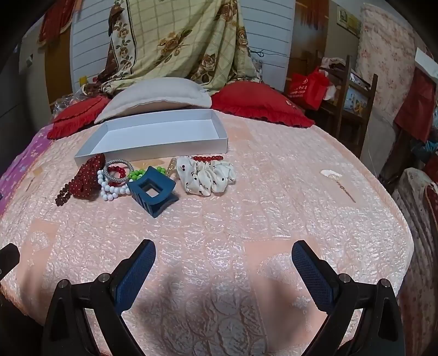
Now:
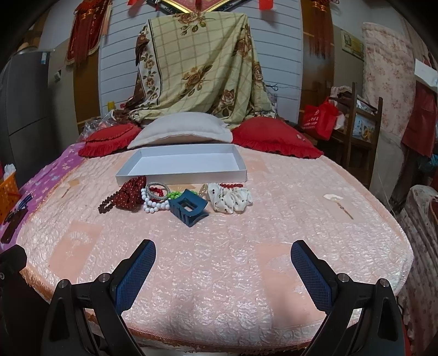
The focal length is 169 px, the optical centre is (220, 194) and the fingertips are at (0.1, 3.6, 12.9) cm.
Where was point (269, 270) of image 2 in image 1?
[261, 278]
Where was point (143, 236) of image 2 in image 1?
[99, 234]
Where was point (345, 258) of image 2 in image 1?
[351, 254]
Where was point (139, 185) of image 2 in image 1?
[95, 166]
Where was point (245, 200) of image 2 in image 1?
[226, 178]
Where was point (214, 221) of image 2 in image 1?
[186, 207]
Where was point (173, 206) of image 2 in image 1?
[133, 191]
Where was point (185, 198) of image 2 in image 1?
[148, 178]
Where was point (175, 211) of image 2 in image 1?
[136, 197]
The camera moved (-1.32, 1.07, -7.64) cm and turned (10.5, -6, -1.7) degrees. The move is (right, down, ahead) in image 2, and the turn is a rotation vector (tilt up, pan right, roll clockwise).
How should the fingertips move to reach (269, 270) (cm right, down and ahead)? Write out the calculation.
Match in image 1: (261, 278)
Lens distortion: significant, but it mostly cancels in the depth
With the camera's turn undone = (261, 278) rotated by (-10.5, 6, 1.7) degrees = (283, 327)
Disparity in y = 327 - 270 = 57 px
Pixels from centre = 327 - 194 = 133 px
Depth = (focal length · move down - pixels from centre · move ahead) / disparity = (169 · 1.07 - 133 · (-7.64)) / 57 = (180.83 - (-1016.12)) / 57 = 1196.95 / 57 = 21.0 cm
Right of the camera ≈ 6.8 cm
Down from the camera ≈ 10.5 cm
From the fingertips = (right, down, depth) - fingertips = (6.8, 10.5, 21.0) - (0.1, 3.6, 12.9) = (6.7, 6.9, 8.1) cm
Would the fingertips close on that exact spot? no
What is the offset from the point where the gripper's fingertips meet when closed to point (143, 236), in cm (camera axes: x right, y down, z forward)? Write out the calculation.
Match in image 1: (99, 234)
Lens distortion: too large to triangulate
Depth by eye ≈ 25.6 cm
Right of the camera ≈ -13.0 cm
Down from the camera ≈ 7.0 cm
From the fingertips = (right, down, depth) - fingertips = (-13.0, 7.0, 25.6) - (0.1, 3.6, 12.9) = (-13.1, 3.4, 12.7) cm
Would the fingertips close on that exact spot? no
